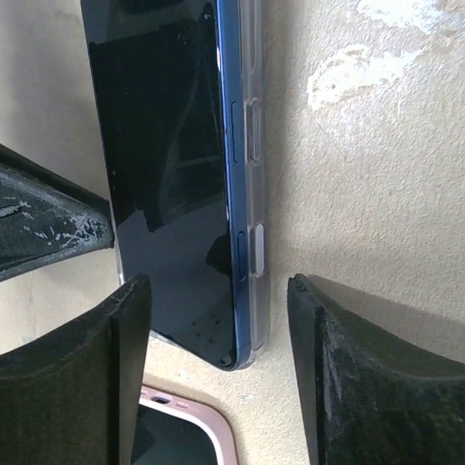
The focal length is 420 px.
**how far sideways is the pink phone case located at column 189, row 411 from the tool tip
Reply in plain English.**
The off-center distance of the pink phone case from the gripper centerline is 1.5 cm left.

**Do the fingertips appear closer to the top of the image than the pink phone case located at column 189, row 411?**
Yes.

